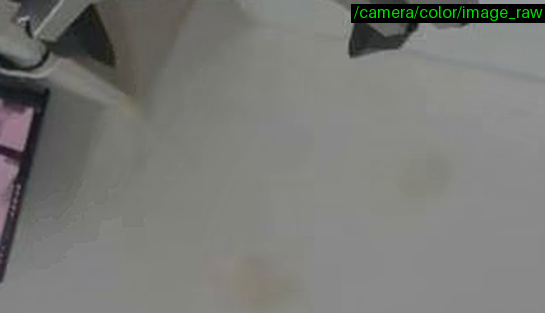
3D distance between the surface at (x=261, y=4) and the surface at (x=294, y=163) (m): 0.197
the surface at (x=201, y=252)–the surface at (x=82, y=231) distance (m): 0.170
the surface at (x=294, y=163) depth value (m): 0.722
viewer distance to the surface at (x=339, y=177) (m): 0.707
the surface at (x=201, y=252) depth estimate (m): 0.724
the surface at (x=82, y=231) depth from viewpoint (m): 0.762
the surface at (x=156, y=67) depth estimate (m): 0.784
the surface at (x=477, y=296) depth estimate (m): 0.652
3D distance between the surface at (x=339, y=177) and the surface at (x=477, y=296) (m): 0.207
